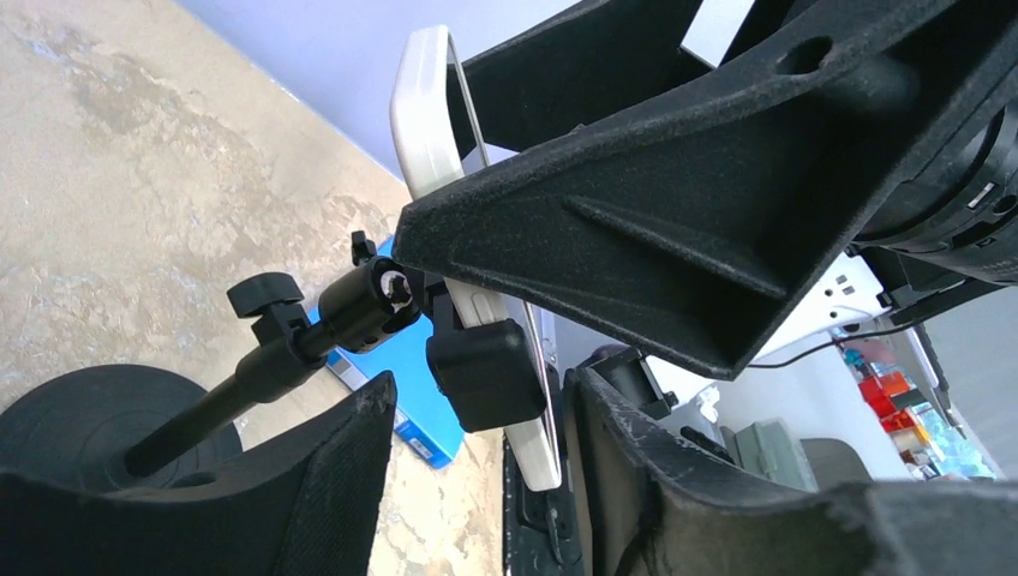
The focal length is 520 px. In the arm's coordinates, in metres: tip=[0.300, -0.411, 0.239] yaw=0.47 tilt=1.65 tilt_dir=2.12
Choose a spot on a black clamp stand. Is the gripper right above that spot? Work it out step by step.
Black clamp stand: at (118, 426)
Spot straight below the gripper: (489, 380)
Offset right in the image ~ -0.062 m
Offset up in the image ~ 0.055 m, after correcting for the viewing angle (in raw pixels, the point is below the landing spot)
Image right, in the arm's axes = (cos(yaw), sin(yaw)) = (cos(0.47), sin(0.47)) = (0.892, 0.453)
Image up, in the arm's axes = (-sin(yaw), cos(yaw)) = (-0.453, 0.892)
Move = offset right * image right + offset up * image up = -0.062 * (0.892, 0.453) + 0.055 * (-0.453, 0.892) = (-0.080, 0.021) m
Target = tip + move = (0.300, -0.411) + (-0.080, 0.021) = (0.220, -0.390) m
Distance to move = sqrt((-0.080)**2 + 0.021**2) = 0.083 m
Lined up (within 0.02 m)? 0.083 >= 0.02, so no
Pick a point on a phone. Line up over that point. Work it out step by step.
Phone: at (429, 149)
Spot straight below the gripper: (489, 380)
Offset right in the image ~ -0.058 m
Offset up in the image ~ -0.001 m
Image right, in the arm's axes = (cos(yaw), sin(yaw)) = (cos(0.47), sin(0.47)) = (0.892, 0.453)
Image up, in the arm's axes = (-sin(yaw), cos(yaw)) = (-0.453, 0.892)
Move = offset right * image right + offset up * image up = -0.058 * (0.892, 0.453) + (-0.001) * (-0.453, 0.892) = (-0.051, -0.027) m
Target = tip + move = (0.300, -0.411) + (-0.051, -0.027) = (0.249, -0.438) m
Distance to move = sqrt((-0.051)**2 + (-0.027)**2) = 0.058 m
Already lined up (within 0.02 m)? 0.058 >= 0.02, so no
